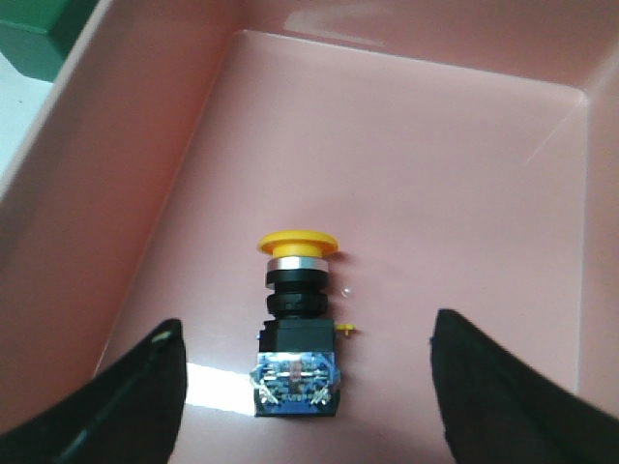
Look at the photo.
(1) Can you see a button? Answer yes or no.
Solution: Yes.
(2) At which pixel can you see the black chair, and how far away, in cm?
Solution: I can't find the black chair in this picture.
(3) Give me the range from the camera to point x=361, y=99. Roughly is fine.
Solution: 29 centimeters.
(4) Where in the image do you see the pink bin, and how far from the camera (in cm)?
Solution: x=146, y=163, 24 centimeters
